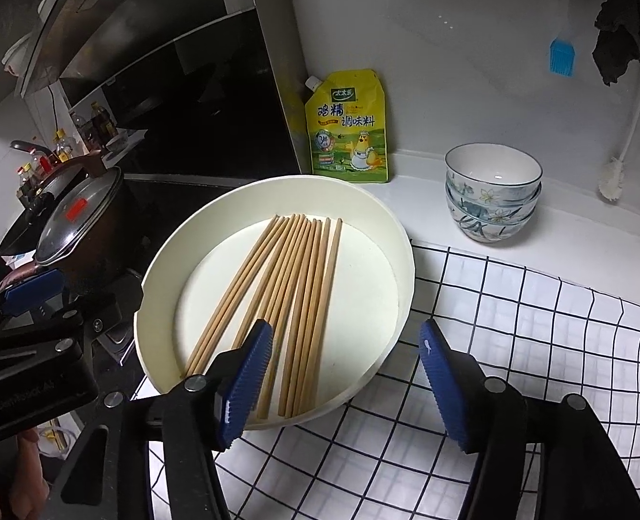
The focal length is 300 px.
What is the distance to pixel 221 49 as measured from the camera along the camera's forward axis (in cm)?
31.1

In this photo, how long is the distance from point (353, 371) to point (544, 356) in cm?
20.0

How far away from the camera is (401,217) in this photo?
390mm

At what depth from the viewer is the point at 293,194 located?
1.206 ft

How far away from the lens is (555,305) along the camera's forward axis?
0.801 ft

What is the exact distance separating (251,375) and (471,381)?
7.2cm

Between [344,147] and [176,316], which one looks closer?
[176,316]

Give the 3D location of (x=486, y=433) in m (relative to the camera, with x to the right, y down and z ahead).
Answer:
(0.041, 0.045, 0.057)

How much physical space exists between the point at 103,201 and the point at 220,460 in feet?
1.070

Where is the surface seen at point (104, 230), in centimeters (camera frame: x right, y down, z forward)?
(-27.9, -3.7, 30.3)

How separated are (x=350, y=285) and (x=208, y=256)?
197 mm

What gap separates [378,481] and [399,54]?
47.8 cm

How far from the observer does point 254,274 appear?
0.338 meters

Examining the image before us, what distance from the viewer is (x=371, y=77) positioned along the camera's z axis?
1.139ft

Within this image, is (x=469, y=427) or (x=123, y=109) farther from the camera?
(x=123, y=109)

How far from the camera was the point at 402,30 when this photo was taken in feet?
0.912

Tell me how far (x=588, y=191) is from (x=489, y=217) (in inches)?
8.82

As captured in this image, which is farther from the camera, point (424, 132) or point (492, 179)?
point (424, 132)

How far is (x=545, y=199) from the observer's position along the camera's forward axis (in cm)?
33.9

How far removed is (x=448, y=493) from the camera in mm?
174

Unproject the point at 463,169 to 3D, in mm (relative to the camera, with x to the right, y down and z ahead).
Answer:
(174, -111, 318)

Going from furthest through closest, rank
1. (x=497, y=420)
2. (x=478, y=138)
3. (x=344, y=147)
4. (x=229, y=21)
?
(x=344, y=147)
(x=478, y=138)
(x=229, y=21)
(x=497, y=420)

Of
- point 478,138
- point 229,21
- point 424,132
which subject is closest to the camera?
point 229,21
